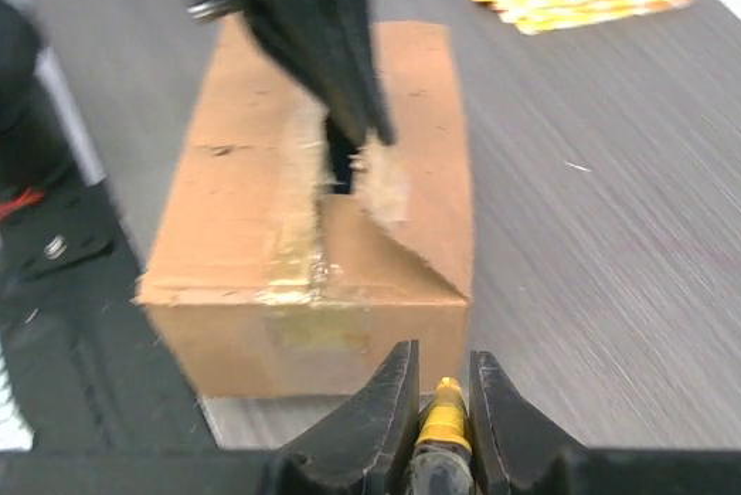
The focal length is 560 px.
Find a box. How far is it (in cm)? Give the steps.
Position in the image: (261, 316)
Opposite edges: (167, 206), (471, 211)
Span in pixels = sqrt((471 - 167)**2 + (211 - 206)**2) = 304 px
Actual span ~ 15.7 cm
Distance from the camera = focal length * actual span / span in pixels = 560 * 15.7 / 304 = 28.9 cm
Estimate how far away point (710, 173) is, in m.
0.53
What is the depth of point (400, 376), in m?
0.12
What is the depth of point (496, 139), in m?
0.51
